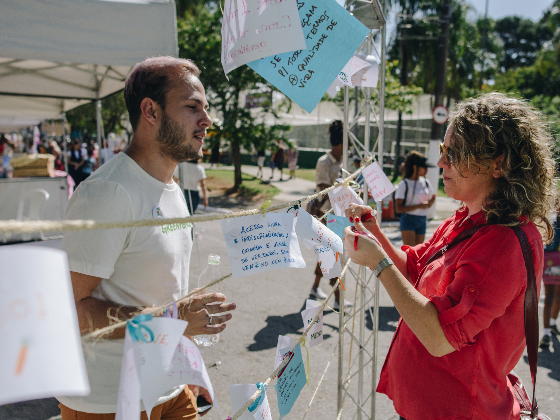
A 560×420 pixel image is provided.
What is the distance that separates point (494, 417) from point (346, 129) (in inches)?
68.0

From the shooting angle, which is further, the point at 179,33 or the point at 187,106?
the point at 179,33

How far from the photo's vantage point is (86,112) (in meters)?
24.8

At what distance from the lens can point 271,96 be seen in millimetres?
12704

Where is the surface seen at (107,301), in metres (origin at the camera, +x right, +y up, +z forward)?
(-0.57, -0.31, 1.23)

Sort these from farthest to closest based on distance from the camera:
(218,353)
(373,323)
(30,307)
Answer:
(218,353)
(373,323)
(30,307)

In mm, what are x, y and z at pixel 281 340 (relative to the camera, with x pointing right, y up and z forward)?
(8, -548, 1541)

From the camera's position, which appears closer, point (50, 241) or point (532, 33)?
point (50, 241)

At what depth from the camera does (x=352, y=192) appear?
205 cm

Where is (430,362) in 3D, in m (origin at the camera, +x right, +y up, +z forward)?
(0.58, -0.59, 1.41)

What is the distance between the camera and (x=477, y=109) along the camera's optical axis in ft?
4.52

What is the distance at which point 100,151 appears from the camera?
6733mm

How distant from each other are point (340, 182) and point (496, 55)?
119 ft

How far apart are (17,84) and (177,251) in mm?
5438

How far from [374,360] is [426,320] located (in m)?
1.28

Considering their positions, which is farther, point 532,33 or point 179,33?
point 532,33

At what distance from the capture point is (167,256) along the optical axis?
1.39 metres

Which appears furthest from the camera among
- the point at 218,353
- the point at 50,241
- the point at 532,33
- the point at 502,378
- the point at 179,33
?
the point at 532,33

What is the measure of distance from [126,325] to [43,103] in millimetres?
7821

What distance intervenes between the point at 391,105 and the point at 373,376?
13781 mm

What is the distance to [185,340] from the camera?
3.09ft

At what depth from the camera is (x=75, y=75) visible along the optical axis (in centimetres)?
529

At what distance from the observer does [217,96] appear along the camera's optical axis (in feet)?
41.0
